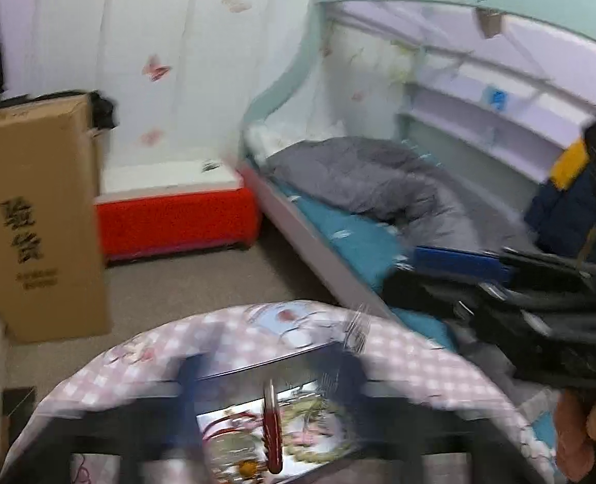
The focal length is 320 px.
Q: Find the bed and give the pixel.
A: column 351, row 226
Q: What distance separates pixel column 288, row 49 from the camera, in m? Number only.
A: 1.48
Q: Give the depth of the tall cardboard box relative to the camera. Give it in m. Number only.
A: 0.67
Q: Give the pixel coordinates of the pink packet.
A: No pink packet visible
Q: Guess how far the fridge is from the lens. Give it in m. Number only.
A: No fridge in this image
